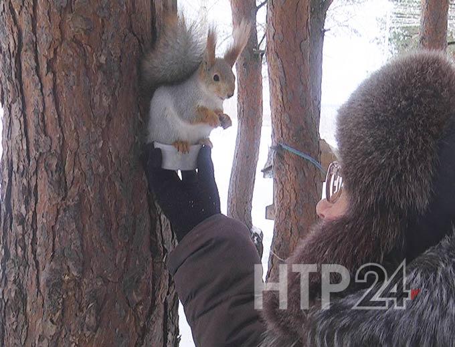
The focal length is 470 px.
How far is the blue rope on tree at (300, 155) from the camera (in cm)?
211.1
